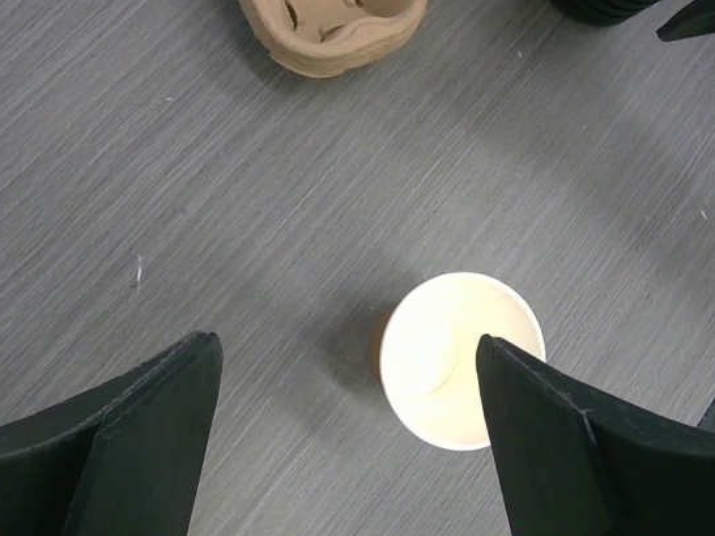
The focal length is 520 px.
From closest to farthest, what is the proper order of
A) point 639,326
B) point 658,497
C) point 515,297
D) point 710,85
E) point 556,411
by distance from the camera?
point 658,497
point 556,411
point 515,297
point 639,326
point 710,85

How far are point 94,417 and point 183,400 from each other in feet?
0.11

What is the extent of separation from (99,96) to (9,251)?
4.25 inches

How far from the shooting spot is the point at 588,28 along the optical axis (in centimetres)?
39.9

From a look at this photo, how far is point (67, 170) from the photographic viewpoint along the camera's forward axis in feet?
1.01

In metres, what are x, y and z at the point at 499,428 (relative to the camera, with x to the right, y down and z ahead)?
(0.035, 0.040, 0.125)

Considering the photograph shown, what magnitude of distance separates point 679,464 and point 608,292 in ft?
1.17

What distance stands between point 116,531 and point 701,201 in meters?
0.46

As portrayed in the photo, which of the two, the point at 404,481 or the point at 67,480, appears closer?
the point at 67,480

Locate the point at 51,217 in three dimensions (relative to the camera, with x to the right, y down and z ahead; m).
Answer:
(-0.182, -0.030, 0.305)

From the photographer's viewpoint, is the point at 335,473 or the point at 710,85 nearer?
the point at 335,473

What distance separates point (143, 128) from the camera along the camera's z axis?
32.1 centimetres

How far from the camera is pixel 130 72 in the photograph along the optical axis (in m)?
0.32

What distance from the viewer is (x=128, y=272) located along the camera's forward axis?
311 mm

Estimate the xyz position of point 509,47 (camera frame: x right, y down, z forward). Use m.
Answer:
(0.112, -0.163, 0.382)

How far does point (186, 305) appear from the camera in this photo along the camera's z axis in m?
0.32

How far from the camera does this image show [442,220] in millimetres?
357

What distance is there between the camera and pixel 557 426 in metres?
0.09

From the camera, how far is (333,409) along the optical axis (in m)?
0.33

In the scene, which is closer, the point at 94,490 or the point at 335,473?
the point at 94,490

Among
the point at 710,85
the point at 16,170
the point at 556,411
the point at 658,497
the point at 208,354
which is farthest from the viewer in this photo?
the point at 710,85

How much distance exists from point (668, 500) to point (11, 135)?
0.36m

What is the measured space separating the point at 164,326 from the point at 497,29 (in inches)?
12.38
